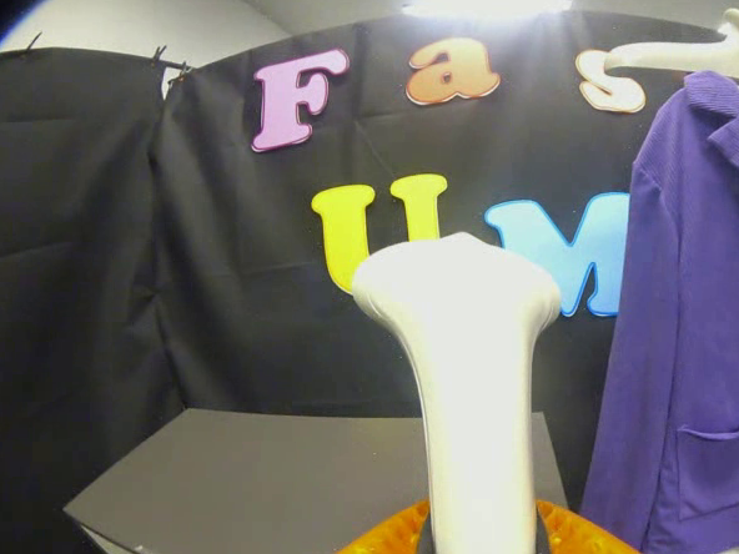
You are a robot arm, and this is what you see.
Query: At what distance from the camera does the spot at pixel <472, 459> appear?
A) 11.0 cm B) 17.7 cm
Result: A) 11.0 cm
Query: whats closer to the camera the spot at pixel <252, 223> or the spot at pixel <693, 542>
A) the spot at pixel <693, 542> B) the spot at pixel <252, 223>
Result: A) the spot at pixel <693, 542>
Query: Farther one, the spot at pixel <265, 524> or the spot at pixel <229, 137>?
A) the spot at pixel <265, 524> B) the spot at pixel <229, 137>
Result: B) the spot at pixel <229, 137>
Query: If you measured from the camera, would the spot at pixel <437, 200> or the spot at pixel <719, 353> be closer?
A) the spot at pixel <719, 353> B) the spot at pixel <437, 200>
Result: A) the spot at pixel <719, 353>
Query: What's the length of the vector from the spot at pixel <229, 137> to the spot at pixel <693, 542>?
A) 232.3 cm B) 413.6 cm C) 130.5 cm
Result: C) 130.5 cm
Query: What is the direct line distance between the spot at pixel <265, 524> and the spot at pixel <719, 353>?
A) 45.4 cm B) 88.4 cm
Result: A) 45.4 cm
